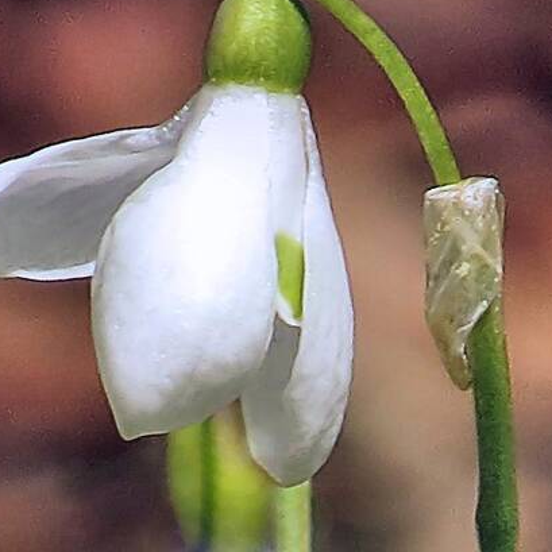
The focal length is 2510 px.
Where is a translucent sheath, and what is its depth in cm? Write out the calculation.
Position in the image: (460, 263)
Endpoints: (452, 379), (468, 180)
Span in the image = √((468 - 452)² + (379 - 180)²) = 200 px
Physical span ≈ 1.2 cm
Distance = focal length · physical span / span in the image = 2510 · 1.2 / 200 = 15.1 cm
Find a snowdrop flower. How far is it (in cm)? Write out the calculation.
Position in the image: (195, 247)
Endpoints: (158, 126), (280, 482)
Span in the image = √((280 - 158)² + (482 - 126)²) = 376 px
Physical span ≈ 2.2 cm
Distance = focal length · physical span / span in the image = 2510 · 2.2 / 376 = 14.7 cm
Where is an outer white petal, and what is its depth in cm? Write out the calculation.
Position in the image: (305, 359)
Endpoints: (289, 483), (308, 116)
Span in the image = √((308 - 289)² + (483 - 116)²) = 367 px
Physical span ≈ 2.2 cm
Distance = focal length · physical span / span in the image = 2510 · 2.2 / 367 = 15.0 cm
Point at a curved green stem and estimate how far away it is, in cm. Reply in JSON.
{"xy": [377, 50], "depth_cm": 14.8}
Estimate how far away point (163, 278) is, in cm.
14.2
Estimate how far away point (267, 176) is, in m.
0.149
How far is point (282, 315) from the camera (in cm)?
14.5
